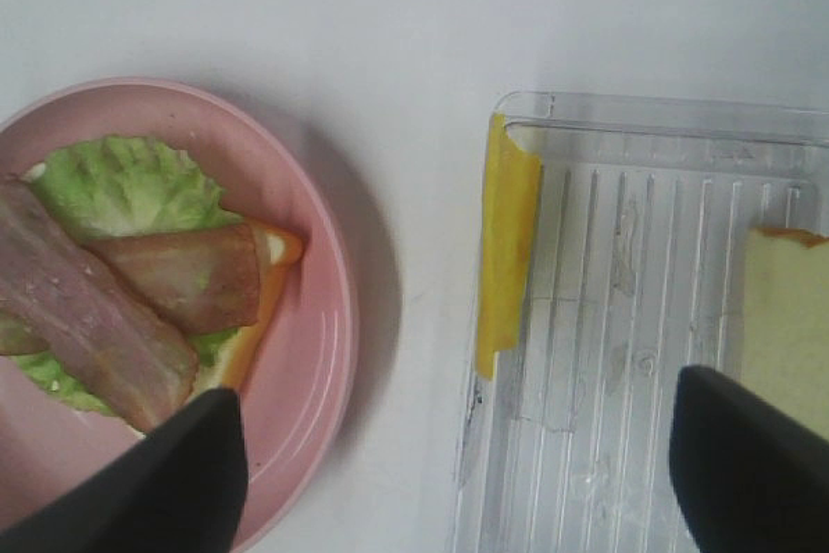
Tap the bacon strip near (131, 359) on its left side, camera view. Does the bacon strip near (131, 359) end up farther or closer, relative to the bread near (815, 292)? closer
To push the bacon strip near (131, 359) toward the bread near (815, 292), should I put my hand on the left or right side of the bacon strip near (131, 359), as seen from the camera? left
